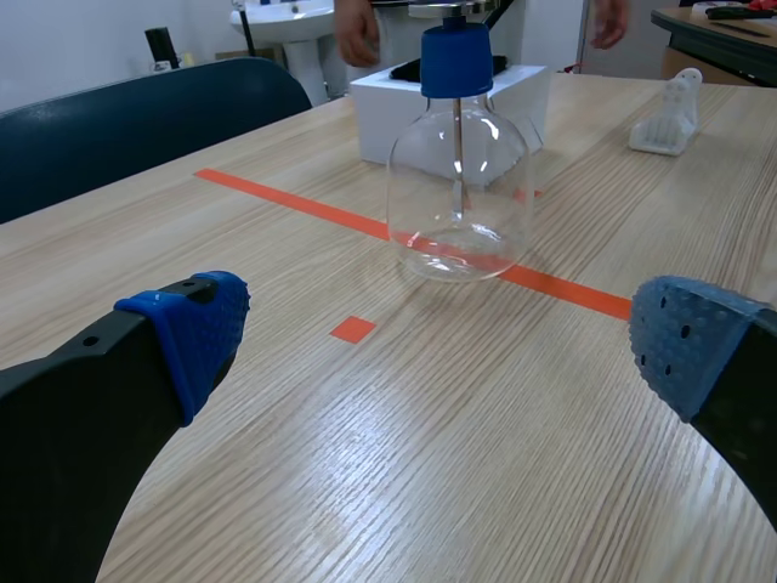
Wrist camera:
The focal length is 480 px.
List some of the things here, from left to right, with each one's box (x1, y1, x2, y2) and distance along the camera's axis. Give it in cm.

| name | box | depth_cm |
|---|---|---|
| dark blue chair | [0, 58, 311, 223] | 52.6 |
| white pedestal sink | [231, 0, 334, 107] | 202.3 |
| white box | [351, 66, 550, 164] | 45.4 |
| clear glass bottle | [387, 27, 534, 282] | 26.4 |
| white plastic holder | [629, 68, 703, 155] | 43.7 |

